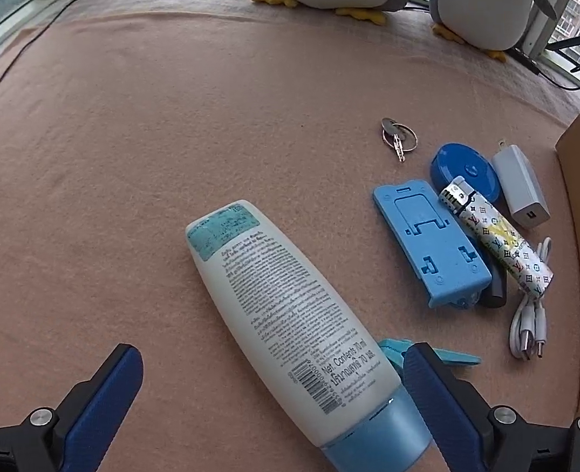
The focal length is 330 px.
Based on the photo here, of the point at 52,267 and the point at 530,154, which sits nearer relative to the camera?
the point at 52,267

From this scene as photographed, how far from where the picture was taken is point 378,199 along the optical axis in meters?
0.18

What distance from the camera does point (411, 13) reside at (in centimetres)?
33.4

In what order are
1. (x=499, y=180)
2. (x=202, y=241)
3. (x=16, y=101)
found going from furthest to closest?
(x=16, y=101) → (x=499, y=180) → (x=202, y=241)

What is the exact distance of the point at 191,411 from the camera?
125 millimetres

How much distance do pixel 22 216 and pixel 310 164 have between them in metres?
0.19

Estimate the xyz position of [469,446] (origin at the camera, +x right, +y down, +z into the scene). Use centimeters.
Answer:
(4.5, 5.0, 6.0)

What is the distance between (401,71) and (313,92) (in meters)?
0.09

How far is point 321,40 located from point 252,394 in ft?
0.93

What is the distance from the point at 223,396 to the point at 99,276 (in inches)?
3.44

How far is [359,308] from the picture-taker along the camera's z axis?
152mm

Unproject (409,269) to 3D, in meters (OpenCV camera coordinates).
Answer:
(0.062, 0.017, 0.163)

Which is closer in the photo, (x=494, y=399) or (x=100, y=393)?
(x=100, y=393)

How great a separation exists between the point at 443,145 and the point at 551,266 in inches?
4.38

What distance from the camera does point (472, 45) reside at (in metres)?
0.30

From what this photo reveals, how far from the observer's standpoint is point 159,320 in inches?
5.60

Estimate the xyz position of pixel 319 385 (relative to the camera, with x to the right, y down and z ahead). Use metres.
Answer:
(0.011, 0.053, 0.109)

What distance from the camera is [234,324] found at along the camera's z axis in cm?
12.8

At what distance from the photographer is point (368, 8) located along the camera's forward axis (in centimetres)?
30.0

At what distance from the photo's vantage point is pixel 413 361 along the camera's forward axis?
0.322ft

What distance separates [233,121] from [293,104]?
4.3 centimetres

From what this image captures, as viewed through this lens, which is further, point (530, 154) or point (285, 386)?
point (530, 154)

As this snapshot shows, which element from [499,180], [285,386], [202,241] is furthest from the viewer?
[499,180]
